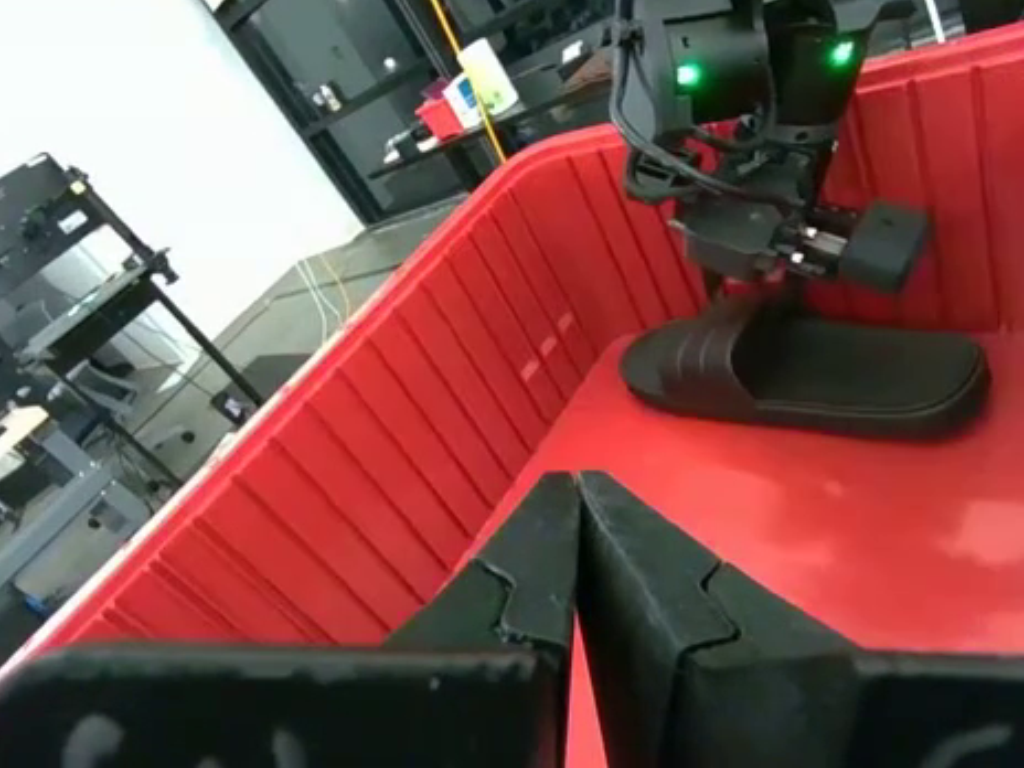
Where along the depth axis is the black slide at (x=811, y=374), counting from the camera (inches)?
Roughly 20.1 in
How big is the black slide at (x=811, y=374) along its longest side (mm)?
Roughly 259 mm
